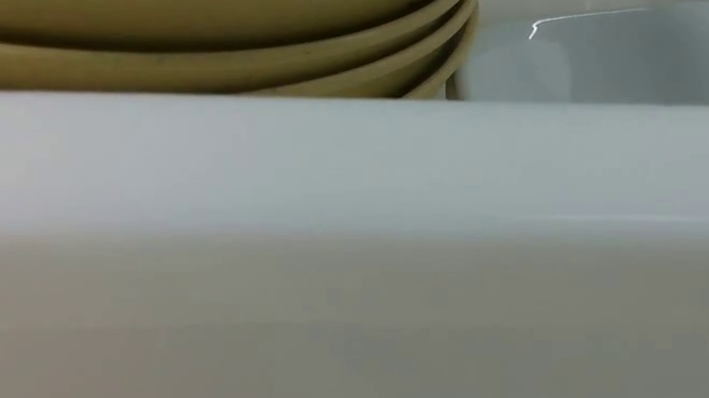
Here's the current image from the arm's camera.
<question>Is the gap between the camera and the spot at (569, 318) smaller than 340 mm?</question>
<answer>Yes</answer>
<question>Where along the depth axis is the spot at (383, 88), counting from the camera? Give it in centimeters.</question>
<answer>Roughly 22.8 cm from the viewpoint.</answer>
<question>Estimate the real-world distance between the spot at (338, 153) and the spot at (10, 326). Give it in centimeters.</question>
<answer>Somewhere around 5.8 cm.</answer>
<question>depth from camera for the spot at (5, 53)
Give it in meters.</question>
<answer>Somewhere near 0.190 m.</answer>
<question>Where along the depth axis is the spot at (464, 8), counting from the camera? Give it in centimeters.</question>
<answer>I'd estimate 26.2 cm.</answer>
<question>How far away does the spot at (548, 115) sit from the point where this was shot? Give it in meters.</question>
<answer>Somewhere near 0.160 m.</answer>
